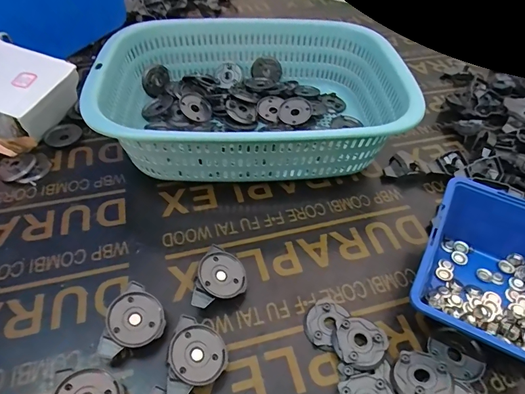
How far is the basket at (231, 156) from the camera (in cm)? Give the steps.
Endpoints: (78, 101), (425, 101)
Real size ~ 41.7 cm
Apparent size = 425 - 78 = 347 px
Focal length ~ 370 px
Distance from the camera = focal length * real size / apparent size = 370 * 41.7 / 347 = 44.5 cm
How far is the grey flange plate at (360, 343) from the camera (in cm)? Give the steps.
Endpoints: (332, 343), (388, 343)
Real size ~ 4.5 cm
Apparent size = 388 - 332 = 56 px
Distance from the camera = focal length * real size / apparent size = 370 * 4.5 / 56 = 29.7 cm
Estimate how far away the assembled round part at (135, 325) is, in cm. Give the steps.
Endpoints: (155, 297), (102, 357)
Real size ~ 6.3 cm
Apparent size = sqrt((155 - 102)**2 + (357 - 297)**2) = 80 px
Distance from the camera = focal length * real size / apparent size = 370 * 6.3 / 80 = 29.1 cm
